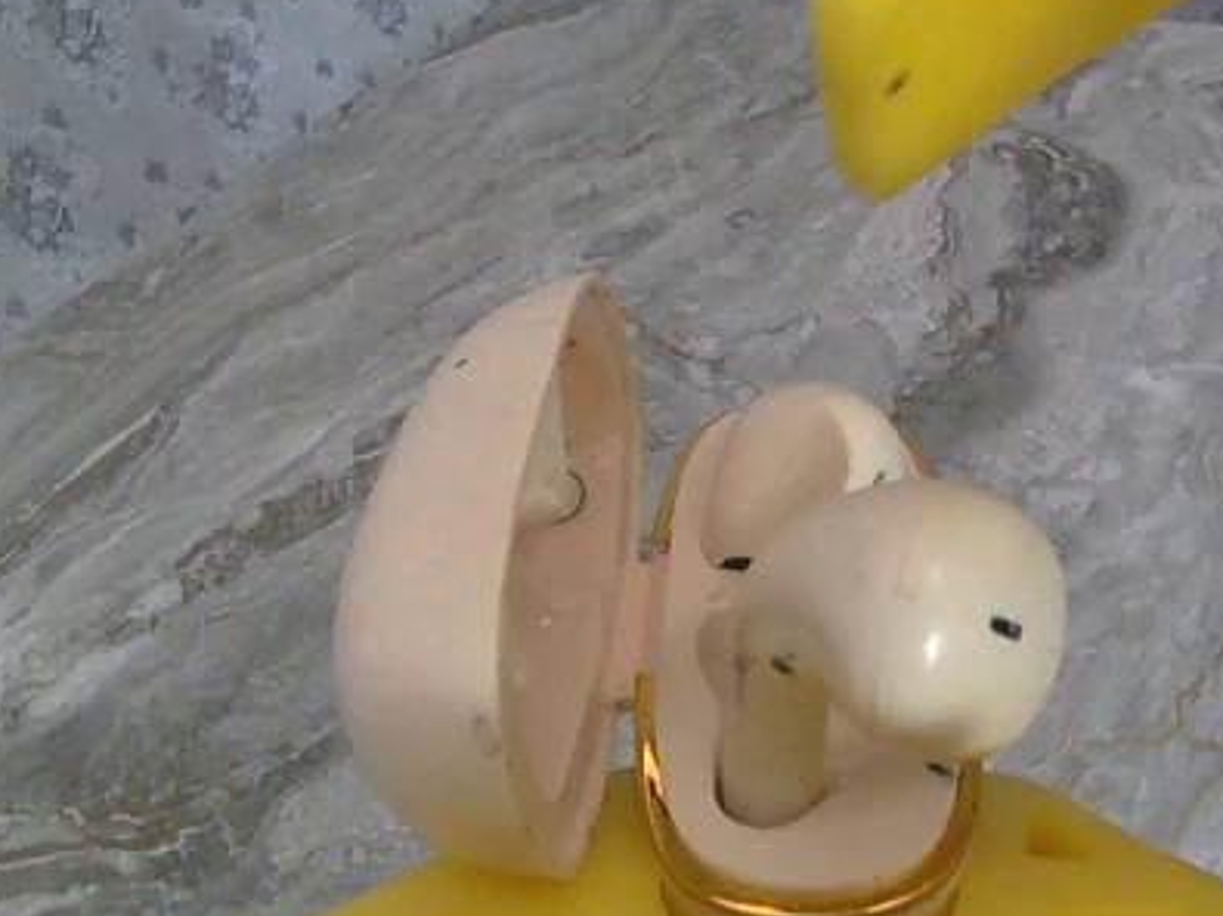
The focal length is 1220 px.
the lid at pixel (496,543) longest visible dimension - 3.5 centimeters
